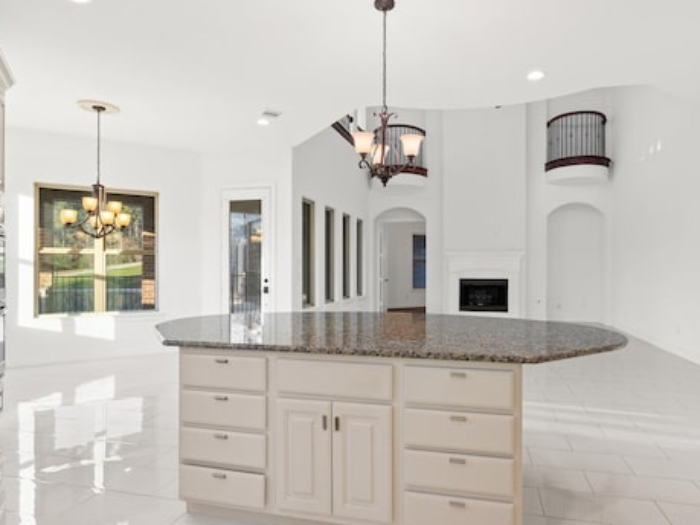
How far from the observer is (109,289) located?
6.52m

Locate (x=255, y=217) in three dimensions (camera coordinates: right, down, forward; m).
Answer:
(-1.25, -0.60, 6.65)

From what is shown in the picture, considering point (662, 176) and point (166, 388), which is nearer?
point (166, 388)

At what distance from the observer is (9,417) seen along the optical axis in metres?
4.12

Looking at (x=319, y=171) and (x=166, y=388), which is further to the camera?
(x=319, y=171)

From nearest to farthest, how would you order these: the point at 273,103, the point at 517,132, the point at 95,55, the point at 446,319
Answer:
1. the point at 446,319
2. the point at 95,55
3. the point at 273,103
4. the point at 517,132

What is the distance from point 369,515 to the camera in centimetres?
214

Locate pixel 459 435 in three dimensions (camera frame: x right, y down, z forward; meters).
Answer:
(0.46, 0.73, 2.02)

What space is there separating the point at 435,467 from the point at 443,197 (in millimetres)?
8197

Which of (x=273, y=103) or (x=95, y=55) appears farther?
(x=273, y=103)

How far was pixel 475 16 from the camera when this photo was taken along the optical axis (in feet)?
10.1

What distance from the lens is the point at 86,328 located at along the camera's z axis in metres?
6.30

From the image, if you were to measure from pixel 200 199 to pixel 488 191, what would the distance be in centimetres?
543

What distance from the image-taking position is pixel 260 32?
3416 millimetres

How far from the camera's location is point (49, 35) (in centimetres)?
351

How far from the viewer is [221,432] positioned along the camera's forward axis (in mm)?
2389

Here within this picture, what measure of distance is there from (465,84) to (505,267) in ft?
18.6

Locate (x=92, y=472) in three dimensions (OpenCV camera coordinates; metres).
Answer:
(-1.55, 1.27, 3.04)

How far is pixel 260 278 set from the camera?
6.60 metres

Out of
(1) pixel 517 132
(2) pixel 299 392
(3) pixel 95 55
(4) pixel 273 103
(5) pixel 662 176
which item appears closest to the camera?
(2) pixel 299 392

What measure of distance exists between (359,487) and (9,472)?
2.29 meters

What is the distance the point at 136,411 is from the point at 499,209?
24.1 ft

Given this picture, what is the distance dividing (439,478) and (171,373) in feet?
14.2
